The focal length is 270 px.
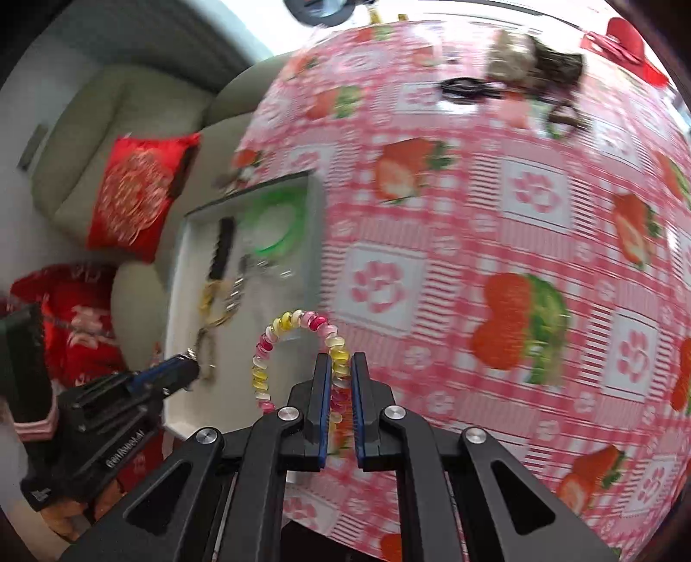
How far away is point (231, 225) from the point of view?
30.2 centimetres

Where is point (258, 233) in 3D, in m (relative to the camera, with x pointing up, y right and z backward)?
(0.070, -0.091, -0.288)

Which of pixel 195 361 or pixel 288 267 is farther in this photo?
pixel 288 267

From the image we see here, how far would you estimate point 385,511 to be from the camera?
0.583 feet

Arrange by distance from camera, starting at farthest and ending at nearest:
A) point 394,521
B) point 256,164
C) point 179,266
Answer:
point 256,164, point 179,266, point 394,521

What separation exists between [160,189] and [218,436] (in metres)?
0.803

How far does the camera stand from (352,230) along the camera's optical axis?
24.7 cm

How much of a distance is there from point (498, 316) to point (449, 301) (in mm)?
42

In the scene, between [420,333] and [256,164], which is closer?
[420,333]

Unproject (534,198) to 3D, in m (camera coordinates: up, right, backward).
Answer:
(0.087, 0.177, -0.180)

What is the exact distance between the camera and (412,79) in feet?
0.855

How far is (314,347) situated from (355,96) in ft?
1.072

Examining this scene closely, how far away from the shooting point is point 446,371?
0.188 m

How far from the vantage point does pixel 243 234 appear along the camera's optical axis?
297 millimetres

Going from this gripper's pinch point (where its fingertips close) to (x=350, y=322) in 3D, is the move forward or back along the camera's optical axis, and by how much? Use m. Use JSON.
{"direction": "forward", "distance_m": 0.100}

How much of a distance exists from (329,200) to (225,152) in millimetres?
431

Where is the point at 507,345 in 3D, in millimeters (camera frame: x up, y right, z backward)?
(-38, 130, -172)

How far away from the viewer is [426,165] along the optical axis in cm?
22.9

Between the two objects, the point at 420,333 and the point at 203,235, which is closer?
the point at 420,333

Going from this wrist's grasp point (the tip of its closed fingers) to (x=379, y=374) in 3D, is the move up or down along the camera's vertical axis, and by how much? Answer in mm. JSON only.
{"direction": "down", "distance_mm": 28}

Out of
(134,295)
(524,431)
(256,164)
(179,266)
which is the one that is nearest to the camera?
(524,431)

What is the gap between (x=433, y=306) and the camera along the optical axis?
203 mm

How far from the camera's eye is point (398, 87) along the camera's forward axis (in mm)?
266

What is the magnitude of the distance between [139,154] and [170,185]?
0.654 ft

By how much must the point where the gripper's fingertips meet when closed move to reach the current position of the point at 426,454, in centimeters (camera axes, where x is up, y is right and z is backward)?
(-0.5, 2.2, 7.1)

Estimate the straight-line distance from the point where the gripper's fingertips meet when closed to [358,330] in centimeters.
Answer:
9.7

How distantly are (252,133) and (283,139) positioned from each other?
72 mm
